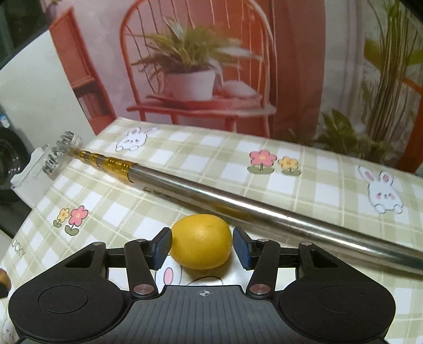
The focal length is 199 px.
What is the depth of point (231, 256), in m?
0.20
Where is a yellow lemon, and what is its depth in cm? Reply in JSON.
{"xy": [201, 241], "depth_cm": 16.4}
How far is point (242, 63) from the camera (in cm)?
38.4
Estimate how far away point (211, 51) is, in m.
0.38
